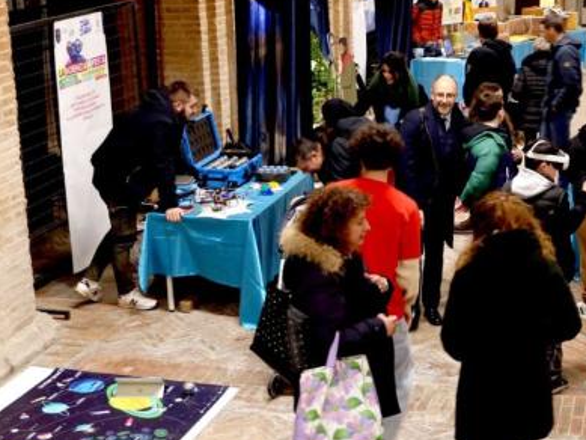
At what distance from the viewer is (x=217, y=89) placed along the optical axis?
33.2 feet

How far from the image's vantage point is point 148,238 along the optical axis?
25.9 ft

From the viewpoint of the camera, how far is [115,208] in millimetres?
7973

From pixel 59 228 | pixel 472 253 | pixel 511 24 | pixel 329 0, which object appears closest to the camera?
pixel 472 253

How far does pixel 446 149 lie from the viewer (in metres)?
7.42

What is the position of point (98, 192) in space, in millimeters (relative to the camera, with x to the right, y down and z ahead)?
(-1452, -211, 8277)

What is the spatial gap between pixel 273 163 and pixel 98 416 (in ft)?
13.6

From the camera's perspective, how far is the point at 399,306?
5597 mm

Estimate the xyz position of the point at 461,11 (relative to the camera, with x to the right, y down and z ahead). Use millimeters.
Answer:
(2692, -3338, 17035)

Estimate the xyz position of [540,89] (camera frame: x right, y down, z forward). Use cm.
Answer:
(255, -135, 1096)

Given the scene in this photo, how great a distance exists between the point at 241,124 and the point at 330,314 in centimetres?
581

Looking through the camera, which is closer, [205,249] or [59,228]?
[205,249]

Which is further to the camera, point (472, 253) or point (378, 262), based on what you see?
point (378, 262)

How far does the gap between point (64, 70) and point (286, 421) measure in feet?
11.3

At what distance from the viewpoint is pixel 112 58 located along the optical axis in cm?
1045

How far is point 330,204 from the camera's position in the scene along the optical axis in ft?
14.7

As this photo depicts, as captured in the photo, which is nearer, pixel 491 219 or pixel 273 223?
pixel 491 219

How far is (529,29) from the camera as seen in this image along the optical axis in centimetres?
1685

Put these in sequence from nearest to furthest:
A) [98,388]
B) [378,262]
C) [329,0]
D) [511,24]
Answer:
[378,262], [98,388], [329,0], [511,24]

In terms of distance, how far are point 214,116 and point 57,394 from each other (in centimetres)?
379

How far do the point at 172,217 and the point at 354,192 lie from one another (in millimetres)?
3308

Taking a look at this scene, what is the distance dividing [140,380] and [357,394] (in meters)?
2.65

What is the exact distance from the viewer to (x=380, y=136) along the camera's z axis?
547cm
